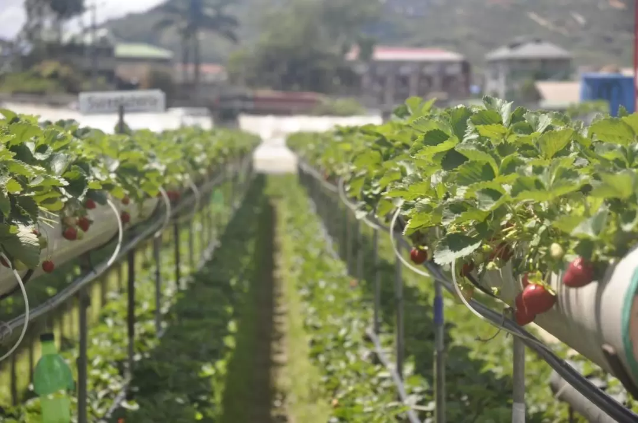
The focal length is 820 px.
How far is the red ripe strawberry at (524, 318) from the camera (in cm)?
242.2
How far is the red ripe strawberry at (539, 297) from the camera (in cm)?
224.2
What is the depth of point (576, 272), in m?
2.008
